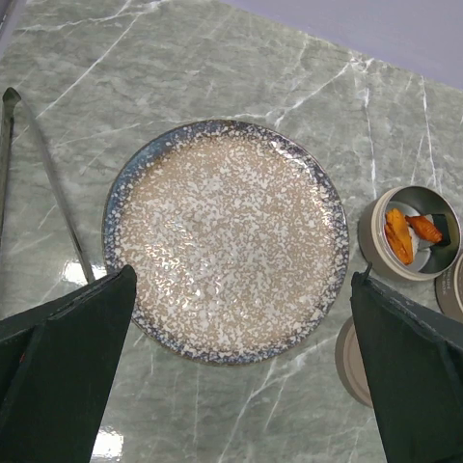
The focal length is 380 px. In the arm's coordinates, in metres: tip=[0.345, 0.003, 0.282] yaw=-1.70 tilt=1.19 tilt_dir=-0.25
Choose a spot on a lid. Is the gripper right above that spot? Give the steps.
Lid: pixel (349, 362)
Spot straight below the gripper: (181, 320)
Offset right in the picture ≈ 0.188 m
Offset up in the picture ≈ -0.040 m
Picture right, in the arm's axes = (cos(yaw), sin(yaw)) = (cos(-1.70), sin(-1.70)) = (-0.129, -0.992)
Picture up, in the arm's axes = (-sin(yaw), cos(yaw)) = (0.992, -0.129)
Move = offset right × picture right + offset up × picture up = 0.188 × (-0.129, -0.992) + (-0.040) × (0.992, -0.129) = (-0.064, -0.181) m
Goal = tip + move = (0.345, 0.003) + (-0.064, -0.181) = (0.281, -0.178) m
Distance to move = √((-0.064)² + (-0.181)²) = 0.192 m
Lined up (within 0.02 m)? 0.192 ≥ 0.02, so no
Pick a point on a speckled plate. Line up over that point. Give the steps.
Speckled plate: pixel (225, 217)
Spot straight below the gripper: (181, 320)
Offset right in the picture ≈ 0.040 m
Offset up in the picture ≈ 0.115 m
Picture right, in the arm's axes = (cos(yaw), sin(yaw)) = (cos(-1.70), sin(-1.70)) = (-0.129, -0.992)
Picture up, in the arm's axes = (-sin(yaw), cos(yaw)) = (0.992, -0.129)
Move = offset right × picture right + offset up × picture up = 0.040 × (-0.129, -0.992) + 0.115 × (0.992, -0.129) = (0.109, -0.055) m
Goal = tip + move = (0.345, 0.003) + (0.109, -0.055) = (0.454, -0.052) m
Distance to move = √(0.109² + (-0.055)²) = 0.122 m
Lined up before moving (within 0.02 m)? 0.122 ≥ 0.02, so no
